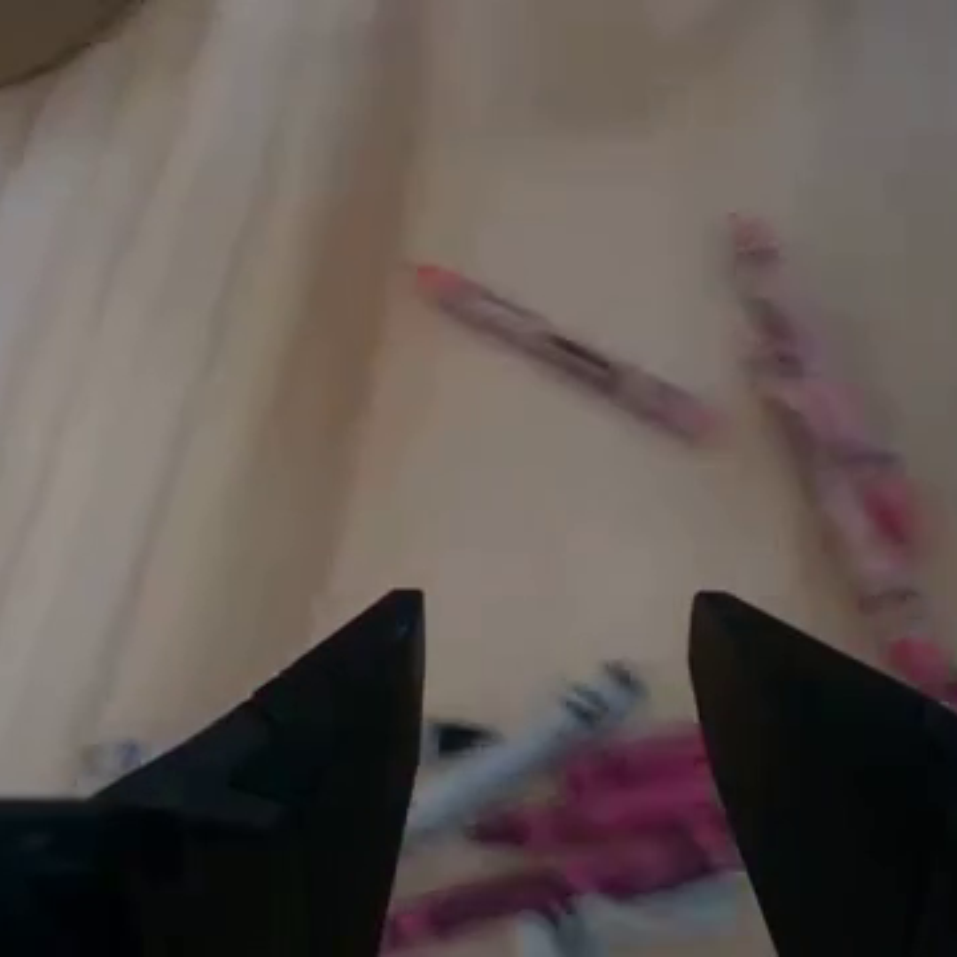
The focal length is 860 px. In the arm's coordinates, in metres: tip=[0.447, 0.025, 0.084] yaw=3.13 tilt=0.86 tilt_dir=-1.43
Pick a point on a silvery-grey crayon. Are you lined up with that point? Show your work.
Silvery-grey crayon: at (596, 703)
Spot straight below the gripper: (601, 755)
Error right in the picture ≈ 0.000 m
Error up in the picture ≈ 0.010 m
Picture right, in the arm's axes = (cos(yaw), sin(yaw)) = (cos(3.13), sin(3.13)) = (-1.000, 0.012)
Picture up, in the arm's axes = (-sin(yaw), cos(yaw)) = (-0.012, -1.000)
Move = error right · picture right + error up · picture up = 0.000 · (-1.000, 0.012) + 0.010 · (-0.012, -1.000) = (0.000, -0.010) m
Target = tip + move = (0.447, 0.025) + (0.000, -0.010) = (0.447, 0.015) m
Length of the move = √(0.000² + (-0.010)²) = 0.010 m
Lined up (within 0.02 m)? 0.010 < 0.02, so yes
